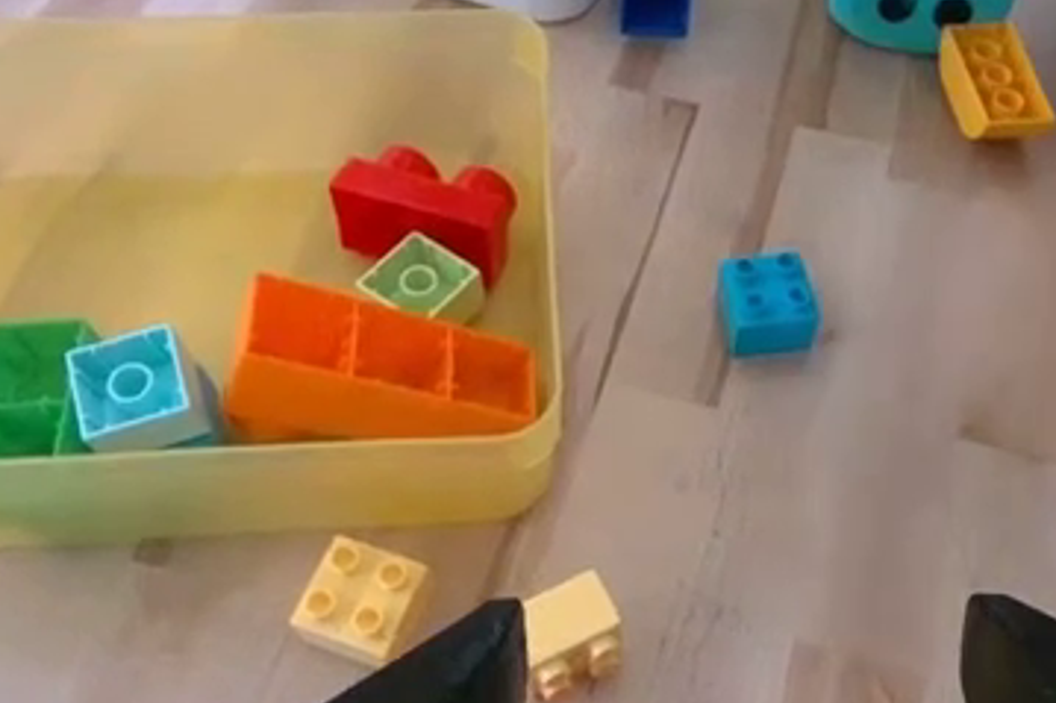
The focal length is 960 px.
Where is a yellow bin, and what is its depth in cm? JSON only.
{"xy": [22, 169], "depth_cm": 38.5}
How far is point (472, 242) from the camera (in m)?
0.356
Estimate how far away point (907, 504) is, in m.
0.340
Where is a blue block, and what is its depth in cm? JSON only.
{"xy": [766, 295], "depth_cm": 35.5}
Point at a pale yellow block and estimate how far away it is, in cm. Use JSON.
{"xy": [360, 604], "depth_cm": 28.9}
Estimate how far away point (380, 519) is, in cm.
32.0
